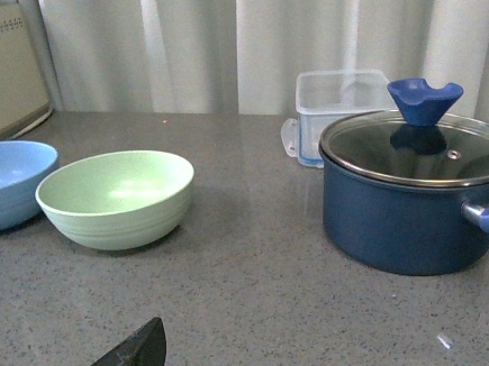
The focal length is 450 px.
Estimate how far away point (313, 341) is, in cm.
31.1
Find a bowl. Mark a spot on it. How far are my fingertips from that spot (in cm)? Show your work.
Where the fingertips would meet: at (340, 330), depth: about 10.0 cm
Bowl: at (118, 201), depth: about 46.6 cm
Forward = object depth - fingertip depth = 46.6 - 10.0 = 36.6 cm
Right of the fingertips: about -20.3 cm
Down from the fingertips: about -5.2 cm
Total distance = sqrt(forward^2 + right^2 + down^2) = sqrt(36.6^2 + (-20.3)^2 + (-5.2)^2) = 42.2 cm
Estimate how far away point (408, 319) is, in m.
0.33
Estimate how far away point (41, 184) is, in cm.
39.8
